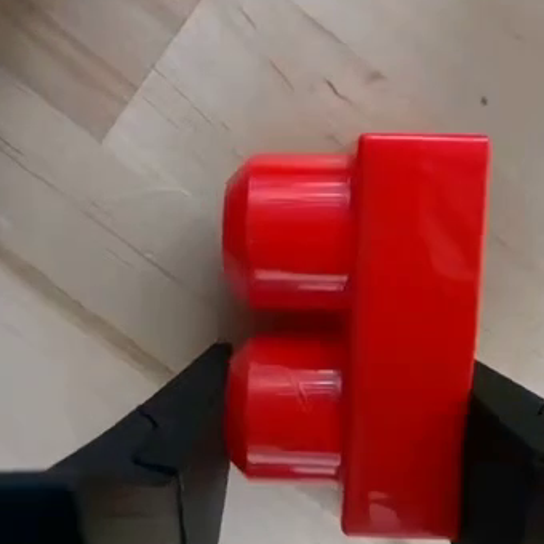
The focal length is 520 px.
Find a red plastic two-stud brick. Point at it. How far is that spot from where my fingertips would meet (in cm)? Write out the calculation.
Where the fingertips would meet: pixel (321, 363), depth ≈ 11.0 cm
Red plastic two-stud brick: pixel (352, 229), depth ≈ 7.7 cm
Ahead = object depth - fingertip depth = 7.7 - 11.0 = -3.3 cm
Right of the fingertips ≈ 0.2 cm
Down from the fingertips ≈ -2.5 cm
Distance = √(ahead² + right² + down²) = √((-3.3)² + 0.2² + (-2.5)²) = 4.1 cm
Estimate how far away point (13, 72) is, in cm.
9.8
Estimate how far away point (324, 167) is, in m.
0.080
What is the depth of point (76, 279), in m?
0.106
